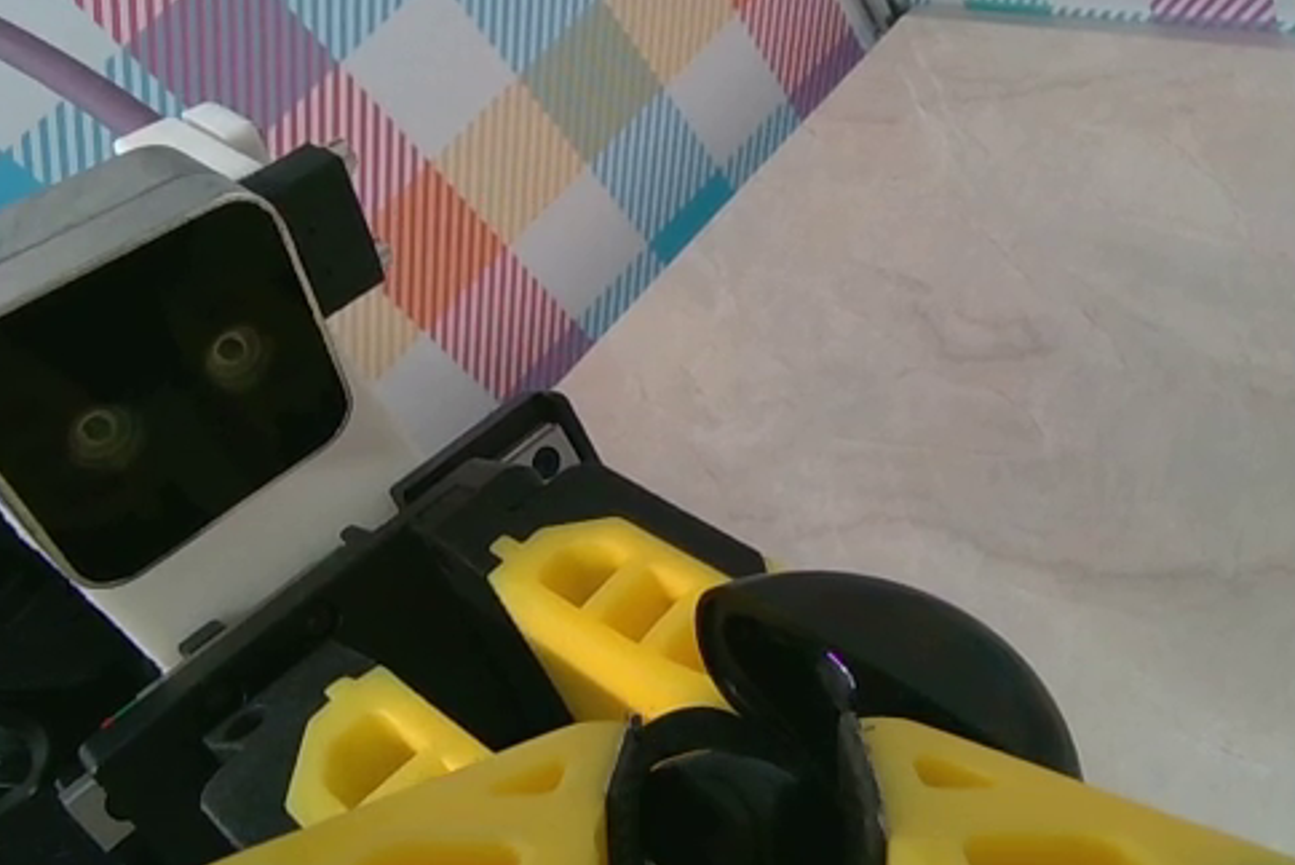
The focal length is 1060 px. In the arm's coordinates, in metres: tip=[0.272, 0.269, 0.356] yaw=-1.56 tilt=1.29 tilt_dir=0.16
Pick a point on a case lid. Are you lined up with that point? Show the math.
Case lid: pixel (927, 670)
Spot straight below the gripper: (740, 775)
Offset right in the image: about 0.016 m
Offset up in the image: about 0.011 m
Image right, in the arm's axes = (cos(yaw), sin(yaw)) = (cos(-1.56), sin(-1.56)) = (0.011, -1.000)
Image up, in the arm's axes = (-sin(yaw), cos(yaw)) = (1.000, 0.011)
Move = offset right * image right + offset up * image up = 0.016 * (0.011, -1.000) + 0.011 * (1.000, 0.011) = (0.011, -0.016) m
Goal = tip + move = (0.272, 0.269) + (0.011, -0.016) = (0.283, 0.253) m
Distance to move = sqrt(0.011^2 + (-0.016)^2) = 0.019 m
Lined up (within 0.02 m)? 0.019 < 0.02, so yes
